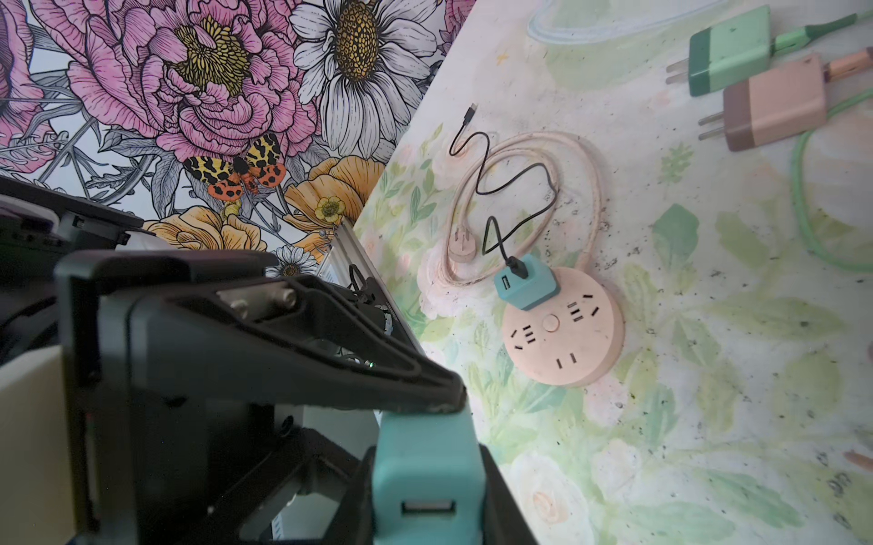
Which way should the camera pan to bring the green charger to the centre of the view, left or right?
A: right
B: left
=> A
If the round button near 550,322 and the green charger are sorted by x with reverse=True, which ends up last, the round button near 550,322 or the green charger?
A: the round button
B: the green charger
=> A
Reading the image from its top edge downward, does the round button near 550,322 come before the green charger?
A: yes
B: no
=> B
